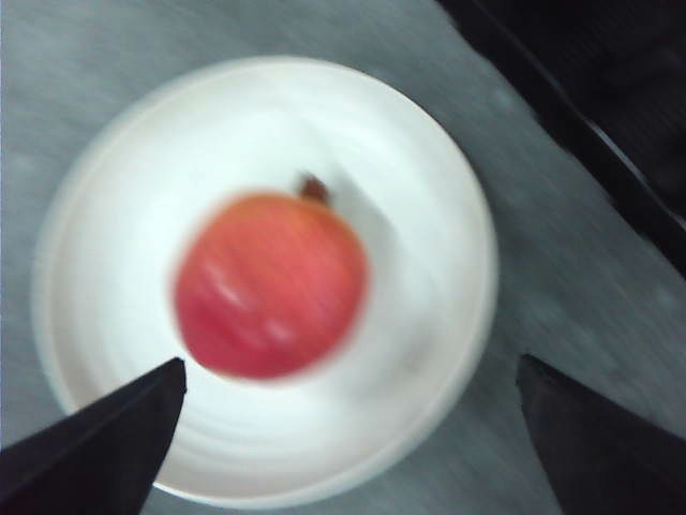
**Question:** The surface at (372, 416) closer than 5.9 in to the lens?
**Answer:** no

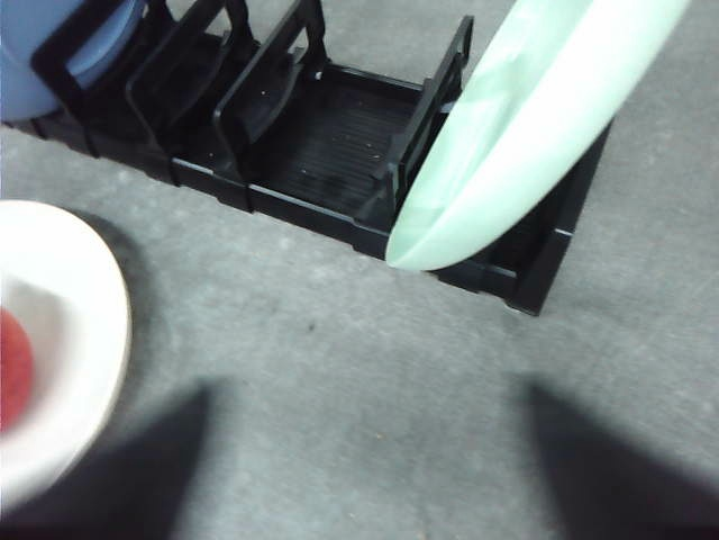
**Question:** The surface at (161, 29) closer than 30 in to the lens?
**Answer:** yes

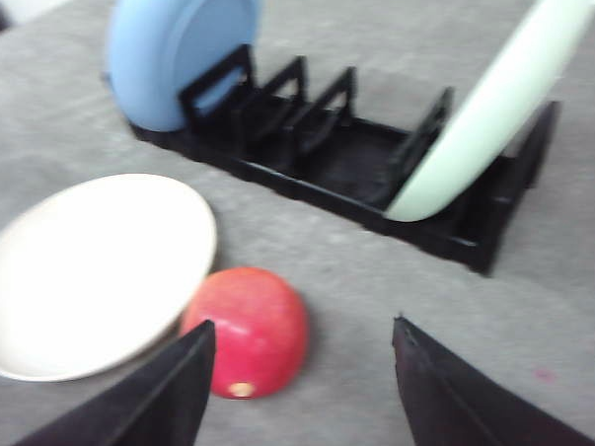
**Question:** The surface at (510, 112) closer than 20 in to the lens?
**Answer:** yes

